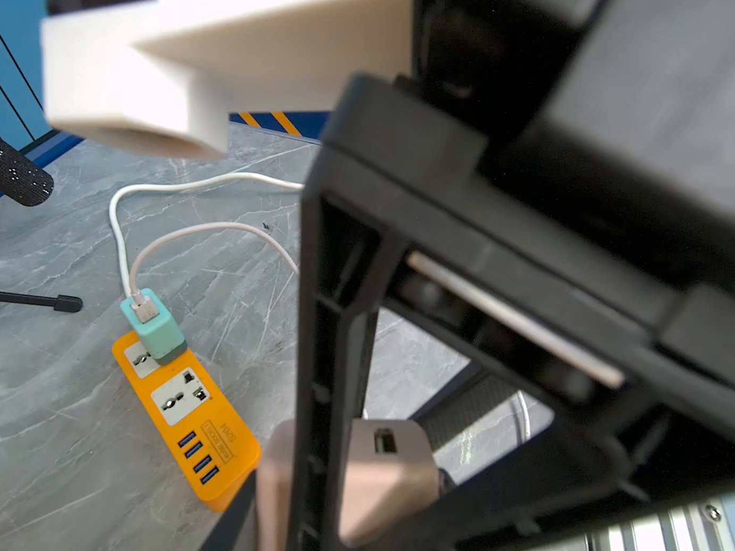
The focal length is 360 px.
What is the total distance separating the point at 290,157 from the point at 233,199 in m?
0.12

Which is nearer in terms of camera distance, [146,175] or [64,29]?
[64,29]

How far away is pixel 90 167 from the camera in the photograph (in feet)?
1.62

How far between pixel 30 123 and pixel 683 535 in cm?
84.3

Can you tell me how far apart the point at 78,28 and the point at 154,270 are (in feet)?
1.22

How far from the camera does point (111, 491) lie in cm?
25.4

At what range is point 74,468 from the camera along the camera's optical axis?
0.859ft

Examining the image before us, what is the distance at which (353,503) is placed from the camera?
0.07 meters

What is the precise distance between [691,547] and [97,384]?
1.601 feet

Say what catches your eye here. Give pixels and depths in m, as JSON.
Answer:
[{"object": "pinkish block", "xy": [381, 469], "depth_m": 0.075}]

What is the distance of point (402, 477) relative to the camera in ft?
0.25

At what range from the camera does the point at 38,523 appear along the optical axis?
23.8 cm

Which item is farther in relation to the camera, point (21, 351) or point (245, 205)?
point (245, 205)

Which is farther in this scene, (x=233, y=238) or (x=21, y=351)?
(x=233, y=238)

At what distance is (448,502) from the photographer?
0.06m

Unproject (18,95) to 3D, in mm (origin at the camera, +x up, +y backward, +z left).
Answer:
(231, -471, 479)

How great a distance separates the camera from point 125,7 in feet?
0.21

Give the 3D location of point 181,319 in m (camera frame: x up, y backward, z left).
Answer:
(-0.042, -0.352, 0.188)
